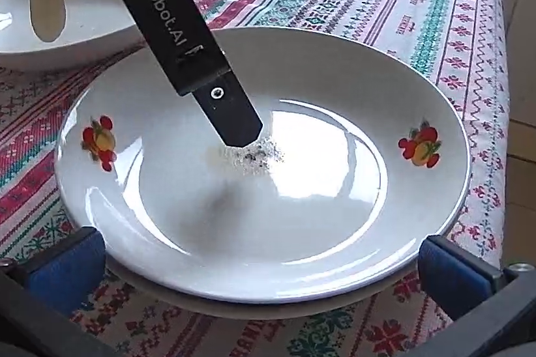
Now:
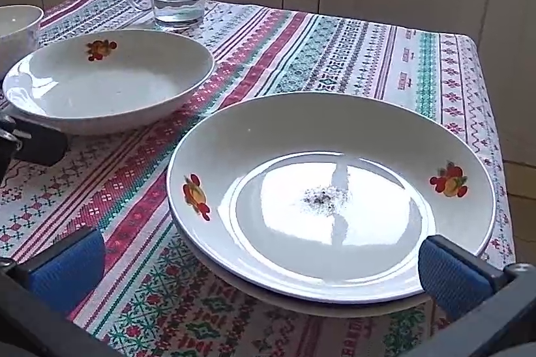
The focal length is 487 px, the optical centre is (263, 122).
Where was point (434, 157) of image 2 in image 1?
[408, 115]
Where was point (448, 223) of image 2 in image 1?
[414, 198]
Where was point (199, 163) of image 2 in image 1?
[116, 104]
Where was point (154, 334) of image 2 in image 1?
hidden
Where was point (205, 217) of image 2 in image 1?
[106, 166]
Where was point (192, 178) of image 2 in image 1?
[103, 120]
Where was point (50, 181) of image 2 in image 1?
out of view
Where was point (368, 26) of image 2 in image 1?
out of view
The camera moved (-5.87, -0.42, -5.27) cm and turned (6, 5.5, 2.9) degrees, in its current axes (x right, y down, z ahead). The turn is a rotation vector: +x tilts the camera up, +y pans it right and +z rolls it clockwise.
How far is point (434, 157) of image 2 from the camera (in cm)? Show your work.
Same point in image 1: (408, 115)
Lens distortion: too large to triangulate
Estimated depth ≈ 29.6 cm
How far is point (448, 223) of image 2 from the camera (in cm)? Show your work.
Same point in image 1: (414, 198)
Lens distortion: too large to triangulate
Estimated depth ≈ 25.6 cm
